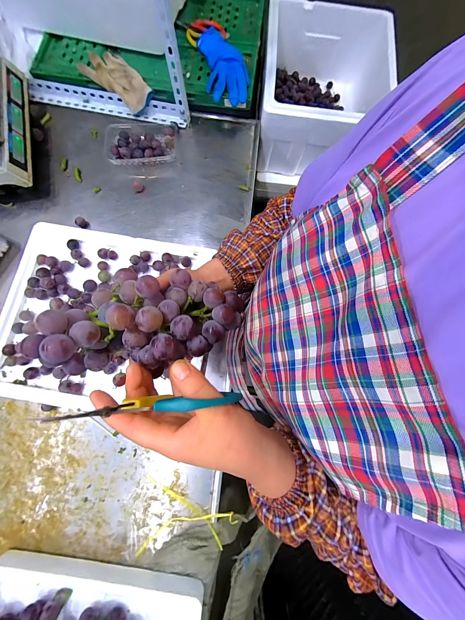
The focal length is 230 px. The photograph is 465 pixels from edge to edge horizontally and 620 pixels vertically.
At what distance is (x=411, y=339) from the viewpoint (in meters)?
0.16

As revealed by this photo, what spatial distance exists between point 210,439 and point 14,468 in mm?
539

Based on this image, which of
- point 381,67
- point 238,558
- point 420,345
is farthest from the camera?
point 381,67

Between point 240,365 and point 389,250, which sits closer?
point 389,250

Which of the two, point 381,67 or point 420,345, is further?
point 381,67

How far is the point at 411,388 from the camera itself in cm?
15.3

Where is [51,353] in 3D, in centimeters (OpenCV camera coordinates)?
(-15.9, 3.8, 20.0)

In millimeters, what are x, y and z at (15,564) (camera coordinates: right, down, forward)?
(-382, 447, 399)

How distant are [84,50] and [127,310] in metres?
0.83

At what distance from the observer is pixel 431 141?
157 millimetres

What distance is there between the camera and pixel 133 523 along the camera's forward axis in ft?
1.44

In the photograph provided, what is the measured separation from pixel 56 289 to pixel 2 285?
153mm

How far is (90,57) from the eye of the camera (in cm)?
59.1

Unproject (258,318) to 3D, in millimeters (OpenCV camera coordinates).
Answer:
(32, 10, 274)

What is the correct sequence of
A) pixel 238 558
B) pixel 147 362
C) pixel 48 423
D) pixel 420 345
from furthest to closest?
pixel 238 558 → pixel 48 423 → pixel 147 362 → pixel 420 345

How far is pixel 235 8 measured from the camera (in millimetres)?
597

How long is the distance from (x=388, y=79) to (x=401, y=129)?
0.89 meters

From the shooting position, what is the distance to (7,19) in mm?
620

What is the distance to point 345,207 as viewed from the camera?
0.657 feet

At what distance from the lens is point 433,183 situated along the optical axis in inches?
6.15

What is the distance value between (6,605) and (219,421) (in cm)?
58.7

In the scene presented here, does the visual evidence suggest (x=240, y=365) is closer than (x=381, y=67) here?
Yes

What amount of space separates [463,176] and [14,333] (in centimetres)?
70.6
